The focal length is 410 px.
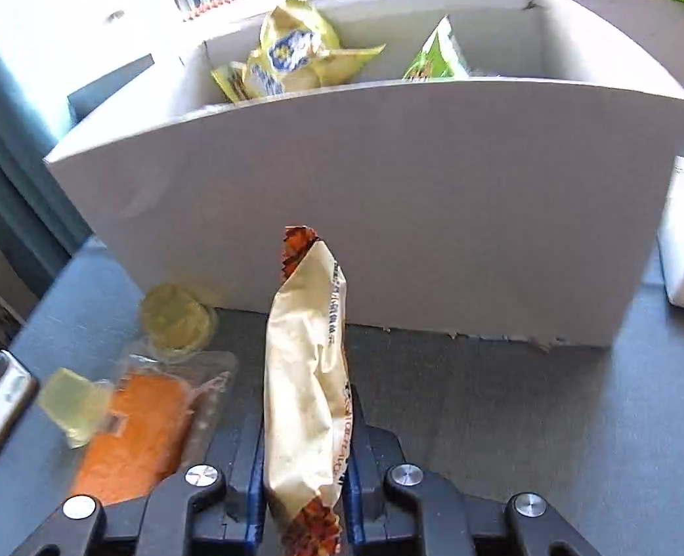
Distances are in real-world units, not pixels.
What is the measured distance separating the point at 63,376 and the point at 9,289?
0.893 metres

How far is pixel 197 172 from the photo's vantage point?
15.2cm

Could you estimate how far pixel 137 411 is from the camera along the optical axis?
0.181 meters

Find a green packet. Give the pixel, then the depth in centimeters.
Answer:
(439, 54), 18.8 centimeters

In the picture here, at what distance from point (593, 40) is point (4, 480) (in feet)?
1.386

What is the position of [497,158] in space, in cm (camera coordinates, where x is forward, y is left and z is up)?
(11.4, -4.8, 3.6)

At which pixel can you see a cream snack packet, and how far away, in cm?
(308, 386), 8.0 cm

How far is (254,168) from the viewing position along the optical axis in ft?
0.471

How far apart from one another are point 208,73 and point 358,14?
0.478 ft

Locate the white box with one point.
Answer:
(406, 209)

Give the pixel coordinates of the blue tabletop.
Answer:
(602, 432)

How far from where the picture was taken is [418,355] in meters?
0.184

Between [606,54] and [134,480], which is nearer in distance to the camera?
[606,54]

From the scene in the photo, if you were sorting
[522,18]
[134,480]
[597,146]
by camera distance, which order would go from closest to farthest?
[597,146] < [134,480] < [522,18]

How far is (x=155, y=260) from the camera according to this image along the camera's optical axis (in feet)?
0.699

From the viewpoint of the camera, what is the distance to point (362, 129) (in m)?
0.120

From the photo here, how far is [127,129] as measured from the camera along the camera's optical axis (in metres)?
0.239

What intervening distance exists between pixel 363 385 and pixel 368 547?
0.120m

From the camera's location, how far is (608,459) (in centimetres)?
12.7

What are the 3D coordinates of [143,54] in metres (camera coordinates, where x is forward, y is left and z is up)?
(0.465, 0.275, 0.328)

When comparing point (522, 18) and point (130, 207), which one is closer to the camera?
point (130, 207)
